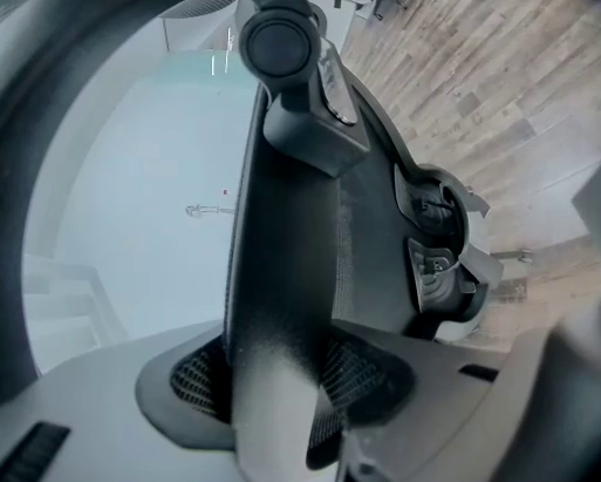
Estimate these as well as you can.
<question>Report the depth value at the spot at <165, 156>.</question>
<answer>1.048 metres</answer>
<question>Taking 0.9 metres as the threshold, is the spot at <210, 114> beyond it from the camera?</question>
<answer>yes</answer>
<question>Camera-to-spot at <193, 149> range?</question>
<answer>1.133 metres</answer>
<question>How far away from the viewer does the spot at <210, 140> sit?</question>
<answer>1.196 metres</answer>
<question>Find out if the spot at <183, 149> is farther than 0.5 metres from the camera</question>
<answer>yes</answer>
